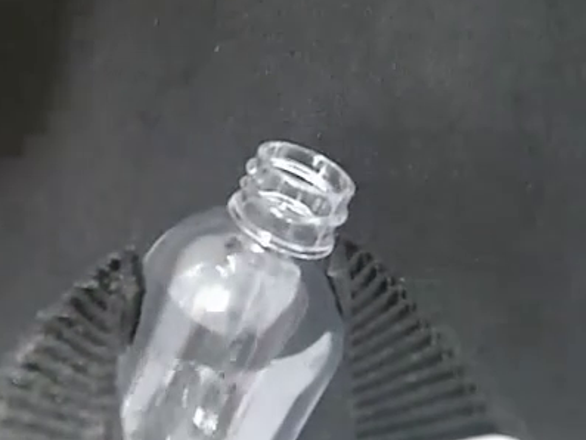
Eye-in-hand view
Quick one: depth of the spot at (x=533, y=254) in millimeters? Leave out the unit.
196
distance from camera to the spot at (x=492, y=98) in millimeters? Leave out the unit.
188
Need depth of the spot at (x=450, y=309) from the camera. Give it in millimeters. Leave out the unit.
193
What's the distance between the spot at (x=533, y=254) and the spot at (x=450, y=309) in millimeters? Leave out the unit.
29
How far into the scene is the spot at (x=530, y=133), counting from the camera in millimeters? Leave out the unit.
191
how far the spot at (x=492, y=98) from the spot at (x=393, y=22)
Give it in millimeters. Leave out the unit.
35
